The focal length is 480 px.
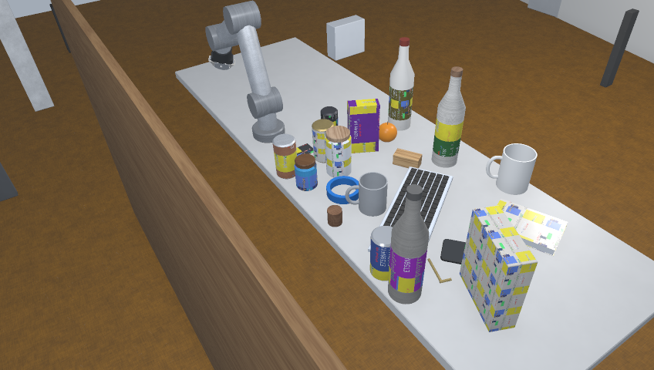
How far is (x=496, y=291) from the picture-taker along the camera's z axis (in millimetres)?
948

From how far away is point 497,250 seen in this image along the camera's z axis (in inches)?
36.17

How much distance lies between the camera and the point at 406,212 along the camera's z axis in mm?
938

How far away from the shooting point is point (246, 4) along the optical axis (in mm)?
1437

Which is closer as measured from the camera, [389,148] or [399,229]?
[399,229]

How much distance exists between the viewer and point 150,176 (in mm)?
1061

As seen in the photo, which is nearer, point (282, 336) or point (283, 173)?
point (282, 336)

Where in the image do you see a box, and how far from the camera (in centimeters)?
(496, 267), 93.3 centimeters

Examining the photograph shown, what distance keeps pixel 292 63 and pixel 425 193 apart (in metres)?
0.980

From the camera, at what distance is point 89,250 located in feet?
6.929

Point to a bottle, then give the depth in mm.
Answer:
(408, 250), 967 mm

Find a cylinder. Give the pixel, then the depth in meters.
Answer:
(335, 216), 1.246 meters

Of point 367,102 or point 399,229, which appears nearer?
point 399,229

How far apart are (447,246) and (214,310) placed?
1.892ft

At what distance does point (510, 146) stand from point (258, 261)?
100.9cm

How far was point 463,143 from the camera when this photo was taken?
1.543 metres

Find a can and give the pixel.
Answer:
(284,155)

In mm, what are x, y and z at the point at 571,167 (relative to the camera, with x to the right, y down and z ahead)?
(1226, -87, 2433)

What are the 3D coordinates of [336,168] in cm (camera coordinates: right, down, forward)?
(2.8, -4.8, 139.9)

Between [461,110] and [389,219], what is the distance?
1.209 ft

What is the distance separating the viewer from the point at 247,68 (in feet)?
4.900
